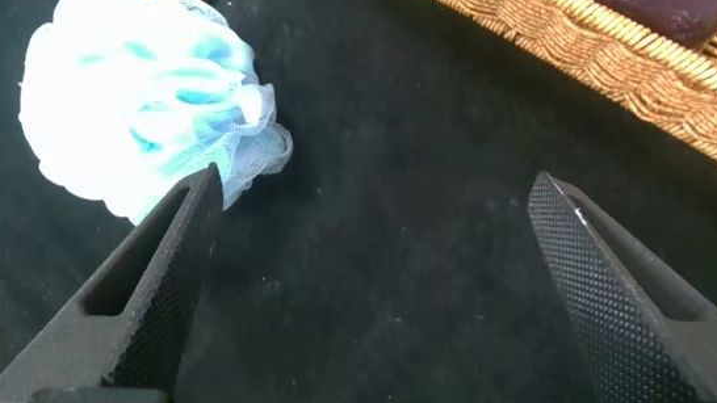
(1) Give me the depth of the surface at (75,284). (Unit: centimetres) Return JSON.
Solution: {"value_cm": 32.1}
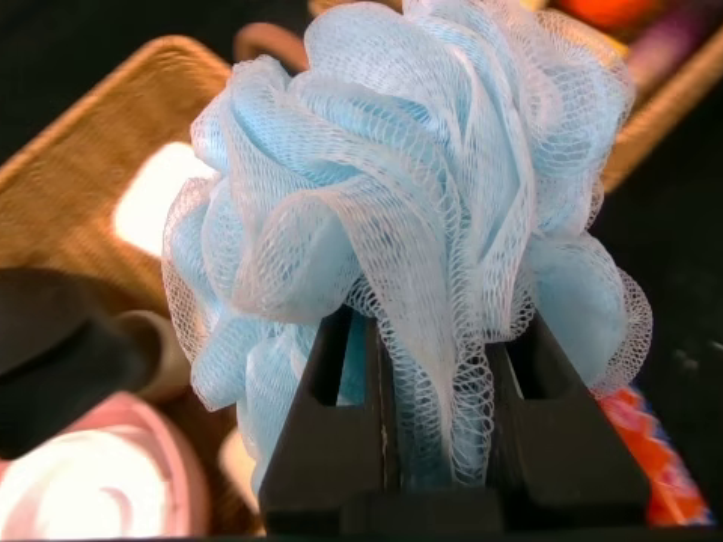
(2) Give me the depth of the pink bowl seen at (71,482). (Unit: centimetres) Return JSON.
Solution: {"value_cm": 26.5}
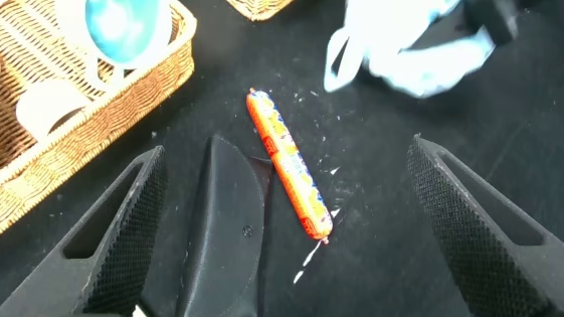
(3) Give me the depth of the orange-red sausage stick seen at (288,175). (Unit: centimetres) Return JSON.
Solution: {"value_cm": 31.8}
